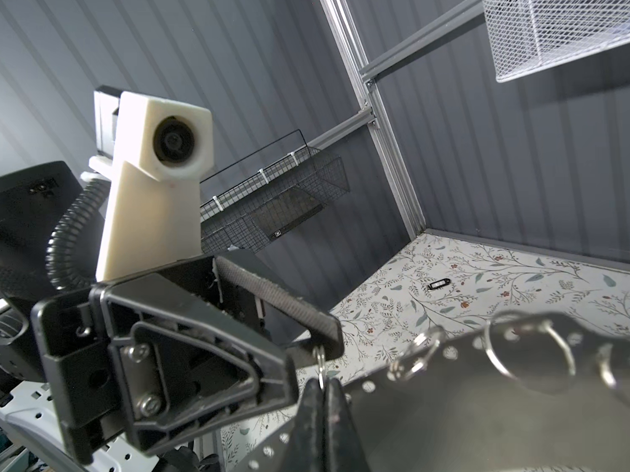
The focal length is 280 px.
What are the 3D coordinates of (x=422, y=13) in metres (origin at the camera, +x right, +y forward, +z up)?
(0.218, 0.558, 0.421)

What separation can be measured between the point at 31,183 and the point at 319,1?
2.595 ft

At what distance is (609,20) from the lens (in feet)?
0.908

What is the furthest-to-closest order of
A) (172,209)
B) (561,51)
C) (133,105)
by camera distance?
(561,51) → (172,209) → (133,105)

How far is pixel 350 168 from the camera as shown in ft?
2.694

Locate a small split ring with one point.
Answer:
(321, 363)

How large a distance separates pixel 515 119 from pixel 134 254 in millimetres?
632

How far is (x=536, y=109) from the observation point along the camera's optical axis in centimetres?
47.6

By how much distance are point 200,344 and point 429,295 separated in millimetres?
613

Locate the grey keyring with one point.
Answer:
(481, 413)

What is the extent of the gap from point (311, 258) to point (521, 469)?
580 millimetres

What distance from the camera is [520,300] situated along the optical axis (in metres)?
0.504

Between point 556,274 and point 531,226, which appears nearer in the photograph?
point 556,274

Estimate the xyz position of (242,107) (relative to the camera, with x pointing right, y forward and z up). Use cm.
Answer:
(-17.3, 67.9, 28.8)

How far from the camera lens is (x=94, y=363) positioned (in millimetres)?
121

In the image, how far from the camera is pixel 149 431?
0.115 m

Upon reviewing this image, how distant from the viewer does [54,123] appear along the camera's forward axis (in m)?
0.555

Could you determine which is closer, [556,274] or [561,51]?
[561,51]

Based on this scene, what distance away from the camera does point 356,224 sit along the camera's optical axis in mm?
853
